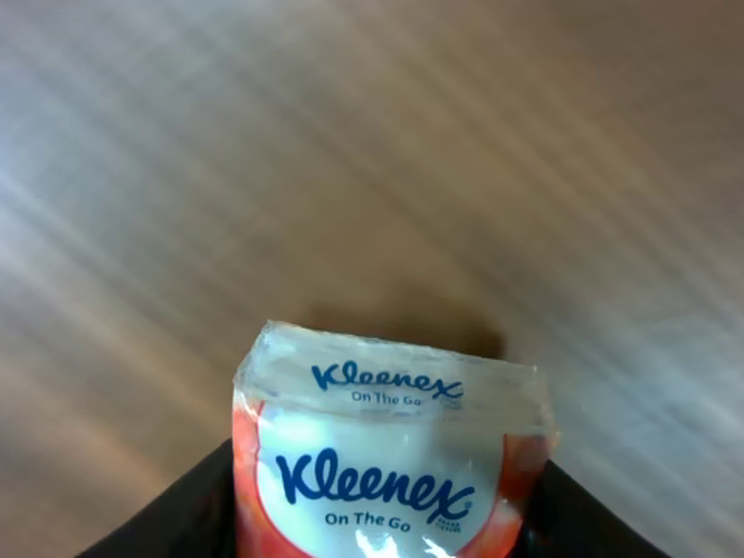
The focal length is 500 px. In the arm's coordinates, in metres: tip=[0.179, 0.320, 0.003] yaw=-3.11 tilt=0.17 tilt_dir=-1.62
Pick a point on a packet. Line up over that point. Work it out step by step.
Packet: at (391, 433)
Spot straight below the gripper: (376, 416)
Error right in the picture ~ 0.002 m
Error up in the picture ~ 0.020 m (measured parallel to the ground, though from here the point appears below the landing spot)
Picture right, in the arm's axes = (cos(yaw), sin(yaw)) = (cos(-3.11), sin(-3.11)) = (-1.000, -0.032)
Picture up, in the arm's axes = (-sin(yaw), cos(yaw)) = (0.032, -1.000)
Move = error right * picture right + error up * picture up = 0.002 * (-1.000, -0.032) + 0.020 * (0.032, -1.000) = (-0.001, -0.020) m
Goal = tip + move = (0.179, 0.320) + (-0.001, -0.020) = (0.178, 0.300) m
Distance to move = sqrt((-0.001)**2 + (-0.020)**2) = 0.02002 m
Lined up before moving (within 0.02 m)? 0.02002 >= 0.02, so no
